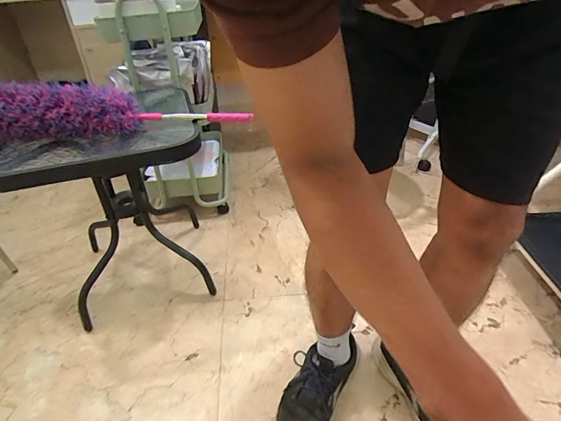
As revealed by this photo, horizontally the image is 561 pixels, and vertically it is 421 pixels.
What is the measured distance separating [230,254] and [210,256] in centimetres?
6.5

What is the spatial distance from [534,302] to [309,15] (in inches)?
41.38

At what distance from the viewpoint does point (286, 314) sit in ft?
3.11

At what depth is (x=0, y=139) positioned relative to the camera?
0.73 metres

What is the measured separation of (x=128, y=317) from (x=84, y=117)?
55.2 cm

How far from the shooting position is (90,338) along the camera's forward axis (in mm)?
905

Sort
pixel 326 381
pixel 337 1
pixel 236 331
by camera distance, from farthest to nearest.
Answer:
pixel 236 331, pixel 326 381, pixel 337 1

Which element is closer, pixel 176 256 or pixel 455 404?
pixel 455 404

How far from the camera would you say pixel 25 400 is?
0.77 metres

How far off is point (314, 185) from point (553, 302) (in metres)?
0.98

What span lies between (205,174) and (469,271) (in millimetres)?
985

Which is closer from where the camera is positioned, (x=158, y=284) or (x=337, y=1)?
(x=337, y=1)

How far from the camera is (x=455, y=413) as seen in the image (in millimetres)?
242

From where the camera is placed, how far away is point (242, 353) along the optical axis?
2.826 feet

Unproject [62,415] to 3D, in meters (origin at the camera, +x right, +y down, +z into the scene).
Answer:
(-0.482, 0.453, 0.748)

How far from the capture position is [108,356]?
864mm

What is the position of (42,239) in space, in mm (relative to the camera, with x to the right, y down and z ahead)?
(-892, 109, 1264)

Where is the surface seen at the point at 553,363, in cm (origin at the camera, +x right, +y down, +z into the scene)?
(61.7, 34.8, 84.1)

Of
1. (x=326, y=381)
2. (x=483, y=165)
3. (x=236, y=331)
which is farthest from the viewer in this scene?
(x=236, y=331)

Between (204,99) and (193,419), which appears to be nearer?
(193,419)

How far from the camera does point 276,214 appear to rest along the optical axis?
1304 mm

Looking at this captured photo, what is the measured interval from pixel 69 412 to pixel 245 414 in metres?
0.39

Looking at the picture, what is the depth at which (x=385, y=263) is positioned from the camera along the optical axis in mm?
284
